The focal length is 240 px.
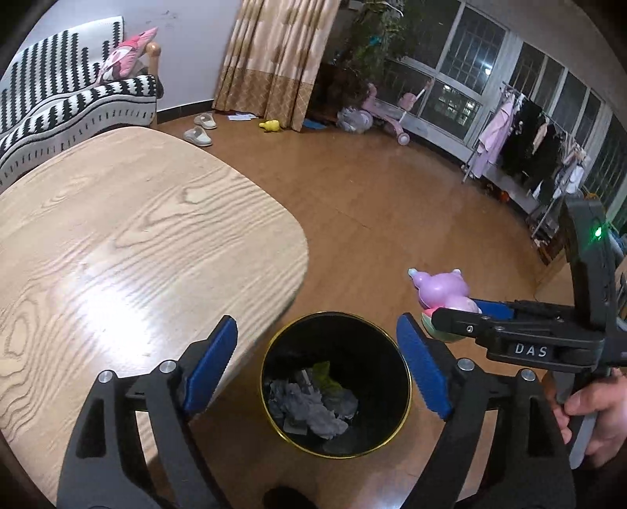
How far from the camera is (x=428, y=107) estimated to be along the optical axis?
7.668 feet

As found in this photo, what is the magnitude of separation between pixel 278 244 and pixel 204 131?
148.7 cm

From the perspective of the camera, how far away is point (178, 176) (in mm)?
245

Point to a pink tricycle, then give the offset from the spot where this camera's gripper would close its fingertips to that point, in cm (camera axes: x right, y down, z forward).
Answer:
[409, 100], offset (104.6, -171.1, 197.2)

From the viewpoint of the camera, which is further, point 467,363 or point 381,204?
point 381,204

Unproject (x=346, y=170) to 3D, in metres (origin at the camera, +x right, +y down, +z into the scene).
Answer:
(0.199, -0.509, 1.399)

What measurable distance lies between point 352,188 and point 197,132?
1028 mm

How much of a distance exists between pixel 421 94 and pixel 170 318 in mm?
3238

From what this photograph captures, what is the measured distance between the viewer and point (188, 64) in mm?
1238

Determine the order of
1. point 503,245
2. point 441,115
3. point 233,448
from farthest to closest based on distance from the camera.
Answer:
point 441,115, point 503,245, point 233,448

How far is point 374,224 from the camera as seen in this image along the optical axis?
106.2 cm

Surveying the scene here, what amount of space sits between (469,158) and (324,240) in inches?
102.91

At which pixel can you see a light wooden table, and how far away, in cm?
(118, 243), 16.1 cm

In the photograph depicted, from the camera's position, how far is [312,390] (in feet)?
1.52

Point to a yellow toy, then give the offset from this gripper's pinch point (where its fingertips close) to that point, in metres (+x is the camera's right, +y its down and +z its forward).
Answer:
[270, 125], offset (-0.312, -0.962, 1.424)

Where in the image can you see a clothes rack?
(529, 133)

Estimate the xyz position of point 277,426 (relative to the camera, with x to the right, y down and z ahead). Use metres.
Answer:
(-0.047, 0.223, 0.249)

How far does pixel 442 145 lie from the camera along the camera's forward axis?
8.268ft

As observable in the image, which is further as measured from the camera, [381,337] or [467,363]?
[381,337]

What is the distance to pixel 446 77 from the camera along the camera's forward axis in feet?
6.61

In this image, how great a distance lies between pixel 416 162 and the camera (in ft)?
6.51
